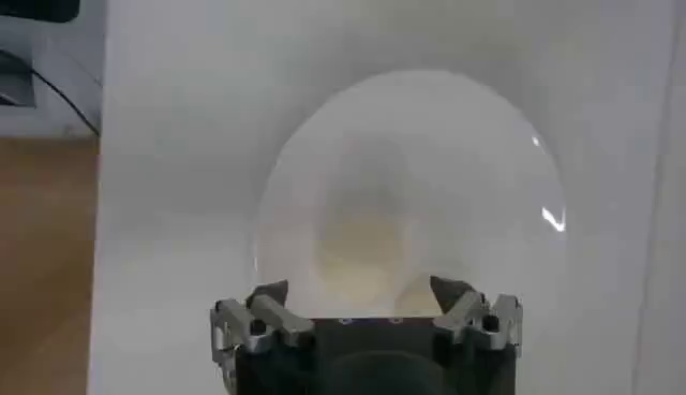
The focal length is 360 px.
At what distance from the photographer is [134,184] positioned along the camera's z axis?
291mm

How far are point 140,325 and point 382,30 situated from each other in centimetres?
34.0

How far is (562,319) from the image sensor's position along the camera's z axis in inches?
16.06

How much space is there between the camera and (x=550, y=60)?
1.250 feet

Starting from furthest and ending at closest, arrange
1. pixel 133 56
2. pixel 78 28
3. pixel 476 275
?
pixel 78 28 > pixel 476 275 > pixel 133 56

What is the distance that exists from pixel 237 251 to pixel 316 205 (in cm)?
8.1

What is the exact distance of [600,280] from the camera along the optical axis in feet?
1.359

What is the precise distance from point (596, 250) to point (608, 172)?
9.1cm

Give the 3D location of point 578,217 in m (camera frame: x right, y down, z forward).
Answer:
(0.263, 0.015, 0.400)

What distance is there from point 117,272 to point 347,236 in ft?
0.648

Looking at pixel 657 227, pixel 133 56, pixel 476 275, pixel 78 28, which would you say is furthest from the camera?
pixel 78 28

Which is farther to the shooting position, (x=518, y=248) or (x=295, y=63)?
(x=518, y=248)

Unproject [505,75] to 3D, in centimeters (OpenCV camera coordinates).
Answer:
(16.5, -13.4, 36.9)

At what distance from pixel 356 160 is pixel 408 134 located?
0.186ft

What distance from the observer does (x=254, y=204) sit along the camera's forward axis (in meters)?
0.314

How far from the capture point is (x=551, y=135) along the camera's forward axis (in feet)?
1.264

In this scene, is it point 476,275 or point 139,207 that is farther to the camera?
point 476,275

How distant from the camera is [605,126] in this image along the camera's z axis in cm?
40.0

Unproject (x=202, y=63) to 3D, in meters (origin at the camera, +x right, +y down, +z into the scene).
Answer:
(-0.123, -0.118, 0.298)

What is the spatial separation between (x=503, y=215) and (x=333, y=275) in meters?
0.188

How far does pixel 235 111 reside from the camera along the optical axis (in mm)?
306

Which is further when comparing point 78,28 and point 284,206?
point 78,28

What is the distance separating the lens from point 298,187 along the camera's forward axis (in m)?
0.315
